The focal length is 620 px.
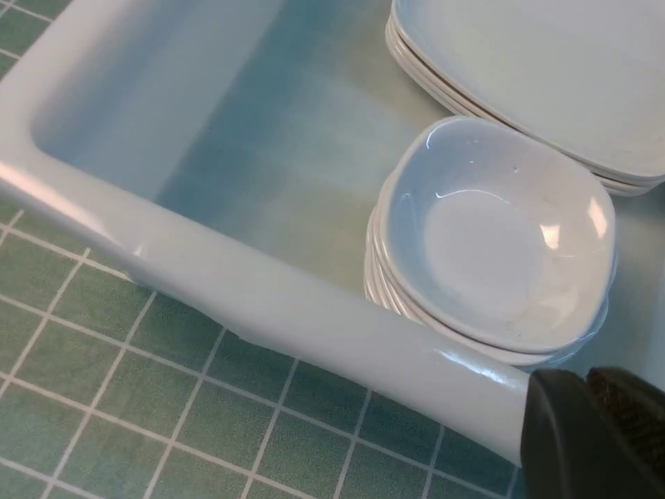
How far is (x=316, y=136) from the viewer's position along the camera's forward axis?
44.6 cm

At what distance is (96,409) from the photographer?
0.34m

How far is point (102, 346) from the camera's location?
0.36m

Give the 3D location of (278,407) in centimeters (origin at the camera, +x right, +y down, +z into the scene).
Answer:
(-3.1, 9.2, 36.2)

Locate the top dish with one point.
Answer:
[492, 236]

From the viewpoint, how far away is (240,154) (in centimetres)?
42.9

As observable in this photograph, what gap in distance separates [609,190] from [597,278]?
0.412ft

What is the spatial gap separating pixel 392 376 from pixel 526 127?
0.25m

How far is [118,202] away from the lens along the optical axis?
0.25 m

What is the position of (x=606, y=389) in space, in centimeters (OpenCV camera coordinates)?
(4.6, 2.4, 10.5)

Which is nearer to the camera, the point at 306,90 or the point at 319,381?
the point at 319,381

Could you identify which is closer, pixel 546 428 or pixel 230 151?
pixel 546 428

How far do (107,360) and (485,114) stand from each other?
29.2 centimetres

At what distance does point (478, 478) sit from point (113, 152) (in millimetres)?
275

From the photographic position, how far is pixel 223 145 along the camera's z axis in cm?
43.0

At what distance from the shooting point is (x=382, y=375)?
23.6 centimetres

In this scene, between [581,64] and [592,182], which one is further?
[581,64]

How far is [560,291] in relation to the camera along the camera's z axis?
0.34 m
